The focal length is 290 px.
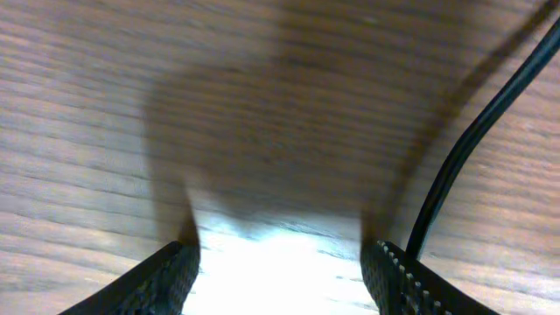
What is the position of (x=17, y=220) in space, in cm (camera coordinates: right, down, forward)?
(-8.6, 2.0, 9.2)

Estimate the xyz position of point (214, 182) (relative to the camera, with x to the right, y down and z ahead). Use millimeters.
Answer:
(-21, 8, 89)

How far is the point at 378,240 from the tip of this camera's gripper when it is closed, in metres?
0.034

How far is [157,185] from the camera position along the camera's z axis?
0.293 ft

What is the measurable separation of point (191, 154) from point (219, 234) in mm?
29

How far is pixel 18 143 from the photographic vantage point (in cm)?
8.4

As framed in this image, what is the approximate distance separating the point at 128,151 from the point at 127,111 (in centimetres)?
1.2

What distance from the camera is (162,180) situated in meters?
0.089

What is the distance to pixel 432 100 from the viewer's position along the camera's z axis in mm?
83

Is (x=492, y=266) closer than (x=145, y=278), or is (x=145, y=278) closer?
(x=145, y=278)

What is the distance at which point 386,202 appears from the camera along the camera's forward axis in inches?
3.66

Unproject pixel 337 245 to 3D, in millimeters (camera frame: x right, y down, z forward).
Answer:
(19, 30, 97)

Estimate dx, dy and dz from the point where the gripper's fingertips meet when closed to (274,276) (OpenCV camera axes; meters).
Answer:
(-0.002, 0.009, 0.005)

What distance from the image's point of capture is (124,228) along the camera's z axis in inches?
3.68

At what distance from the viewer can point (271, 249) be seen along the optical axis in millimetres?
97

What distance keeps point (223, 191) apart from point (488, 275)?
0.100m

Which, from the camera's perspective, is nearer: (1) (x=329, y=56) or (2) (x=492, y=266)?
(1) (x=329, y=56)

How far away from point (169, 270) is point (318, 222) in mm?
48

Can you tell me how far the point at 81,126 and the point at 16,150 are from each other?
0.022m

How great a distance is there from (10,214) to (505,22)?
0.160 metres

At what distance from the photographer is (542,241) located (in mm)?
99

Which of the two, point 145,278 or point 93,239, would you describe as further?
point 93,239

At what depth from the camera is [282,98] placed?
8.2 centimetres

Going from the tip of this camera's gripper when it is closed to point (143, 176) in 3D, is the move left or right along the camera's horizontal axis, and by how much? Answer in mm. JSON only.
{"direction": "left", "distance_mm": 42}
